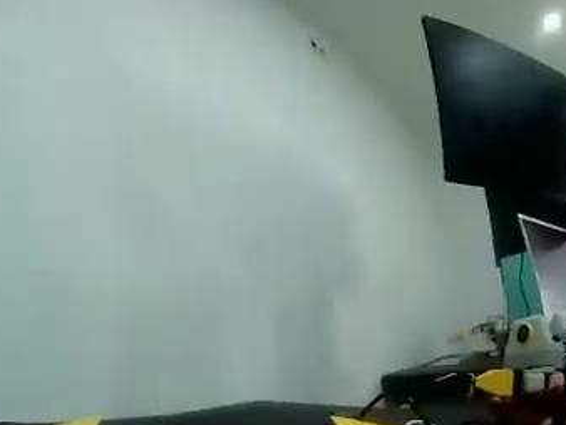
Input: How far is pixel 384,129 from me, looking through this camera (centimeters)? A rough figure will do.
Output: 205cm
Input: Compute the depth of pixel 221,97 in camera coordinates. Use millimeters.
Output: 1016mm
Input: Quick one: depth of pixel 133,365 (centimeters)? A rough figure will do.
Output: 58cm
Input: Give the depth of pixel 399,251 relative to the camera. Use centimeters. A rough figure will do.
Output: 172cm
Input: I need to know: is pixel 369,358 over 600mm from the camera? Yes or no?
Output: yes
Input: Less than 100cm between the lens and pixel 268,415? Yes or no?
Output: yes
